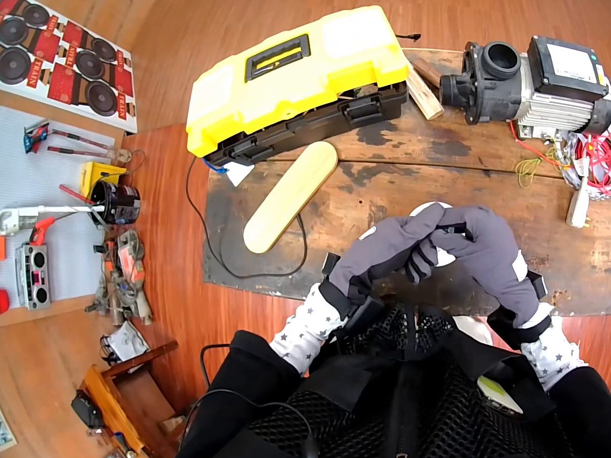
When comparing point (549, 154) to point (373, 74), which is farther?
point (549, 154)

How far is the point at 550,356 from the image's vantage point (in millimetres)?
253

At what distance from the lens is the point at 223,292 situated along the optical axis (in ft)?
5.446

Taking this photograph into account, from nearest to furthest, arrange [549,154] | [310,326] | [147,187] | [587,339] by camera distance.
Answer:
[310,326] → [549,154] → [587,339] → [147,187]

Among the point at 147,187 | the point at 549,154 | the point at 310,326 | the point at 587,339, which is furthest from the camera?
the point at 147,187

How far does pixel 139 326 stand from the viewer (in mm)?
1902

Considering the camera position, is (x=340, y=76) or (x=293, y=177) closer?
(x=340, y=76)

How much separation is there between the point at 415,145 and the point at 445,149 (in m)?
0.062

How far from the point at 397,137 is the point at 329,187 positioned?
0.178 m

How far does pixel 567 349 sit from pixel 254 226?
63.9 cm

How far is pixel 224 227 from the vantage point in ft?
2.334

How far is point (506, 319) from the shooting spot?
302mm

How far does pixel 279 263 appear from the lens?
65.9 cm

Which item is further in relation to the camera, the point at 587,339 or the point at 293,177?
the point at 587,339

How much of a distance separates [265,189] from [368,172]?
0.778 feet

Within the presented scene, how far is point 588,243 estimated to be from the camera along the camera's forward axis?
0.423 meters

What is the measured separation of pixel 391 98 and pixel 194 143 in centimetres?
35.3

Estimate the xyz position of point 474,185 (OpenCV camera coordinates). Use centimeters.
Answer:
(33.8, -9.1, 52.1)

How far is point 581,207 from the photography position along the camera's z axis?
396mm

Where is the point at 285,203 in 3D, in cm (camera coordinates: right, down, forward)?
(-4.5, -5.5, 64.4)

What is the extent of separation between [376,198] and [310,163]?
0.519 feet

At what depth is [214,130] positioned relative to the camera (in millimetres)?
479

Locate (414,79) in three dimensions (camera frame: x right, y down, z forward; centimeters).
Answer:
(21.5, -32.2, 54.0)
